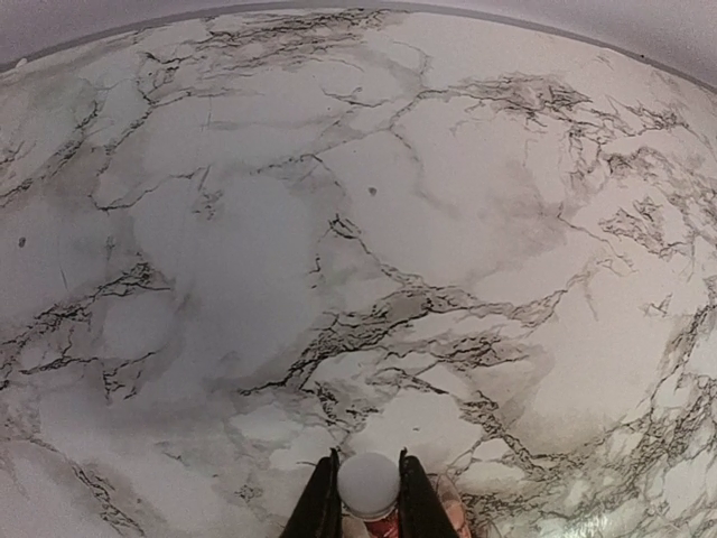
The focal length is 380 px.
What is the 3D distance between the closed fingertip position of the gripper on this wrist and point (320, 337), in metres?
0.067

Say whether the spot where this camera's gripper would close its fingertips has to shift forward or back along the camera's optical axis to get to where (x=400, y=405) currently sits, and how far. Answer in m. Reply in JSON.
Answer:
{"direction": "forward", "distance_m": 0.056}

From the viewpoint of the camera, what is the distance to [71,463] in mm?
118

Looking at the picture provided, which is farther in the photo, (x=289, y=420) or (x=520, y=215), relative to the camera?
(x=520, y=215)

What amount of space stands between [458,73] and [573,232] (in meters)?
0.112

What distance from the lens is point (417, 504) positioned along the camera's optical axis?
0.066m

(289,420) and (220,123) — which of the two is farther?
(220,123)

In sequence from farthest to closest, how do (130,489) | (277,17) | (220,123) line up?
(277,17) → (220,123) → (130,489)

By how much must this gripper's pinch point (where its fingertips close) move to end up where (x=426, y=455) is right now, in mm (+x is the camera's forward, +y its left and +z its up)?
(53, -25, -22)

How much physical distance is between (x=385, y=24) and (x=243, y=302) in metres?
0.183

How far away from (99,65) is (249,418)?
0.214 m

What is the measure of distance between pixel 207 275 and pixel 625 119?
11.46 inches

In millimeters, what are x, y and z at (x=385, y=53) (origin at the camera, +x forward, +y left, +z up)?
(190, -12, 127)

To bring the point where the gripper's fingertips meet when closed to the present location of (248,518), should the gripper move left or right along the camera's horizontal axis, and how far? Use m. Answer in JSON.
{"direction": "left", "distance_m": 0.049}

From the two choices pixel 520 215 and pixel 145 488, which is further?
pixel 520 215

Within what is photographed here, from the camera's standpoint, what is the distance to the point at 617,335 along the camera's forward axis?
0.571 ft

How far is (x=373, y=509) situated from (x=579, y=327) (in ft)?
0.492

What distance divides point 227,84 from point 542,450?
24.0 cm

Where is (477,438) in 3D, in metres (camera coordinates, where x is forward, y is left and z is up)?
(0.150, -0.049, -0.071)

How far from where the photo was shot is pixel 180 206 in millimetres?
153

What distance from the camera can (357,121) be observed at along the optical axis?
176mm

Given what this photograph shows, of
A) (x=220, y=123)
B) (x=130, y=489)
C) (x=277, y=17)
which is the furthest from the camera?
(x=277, y=17)

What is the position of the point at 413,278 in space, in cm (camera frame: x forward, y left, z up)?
(16.2, -2.1, -0.1)

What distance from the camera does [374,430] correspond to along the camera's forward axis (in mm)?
145

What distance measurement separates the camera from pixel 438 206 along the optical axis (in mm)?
172

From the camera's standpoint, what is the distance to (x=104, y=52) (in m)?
0.165

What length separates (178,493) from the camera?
0.412 ft
